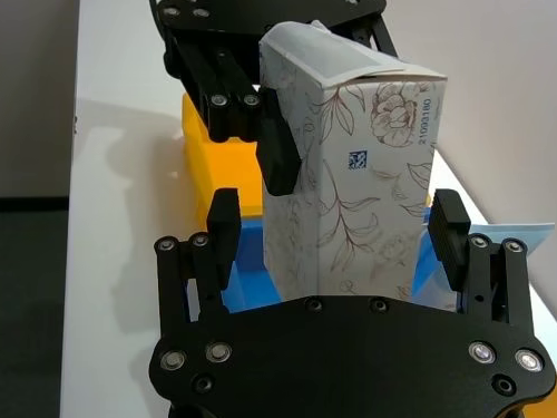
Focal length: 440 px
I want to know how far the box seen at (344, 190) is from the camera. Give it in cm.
12.7 centimeters
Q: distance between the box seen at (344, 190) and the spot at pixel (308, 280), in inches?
1.5 inches
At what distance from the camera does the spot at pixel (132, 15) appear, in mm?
712 millimeters
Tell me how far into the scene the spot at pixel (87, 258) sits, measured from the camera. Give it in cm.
40.4 centimeters
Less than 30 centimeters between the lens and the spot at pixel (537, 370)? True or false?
true
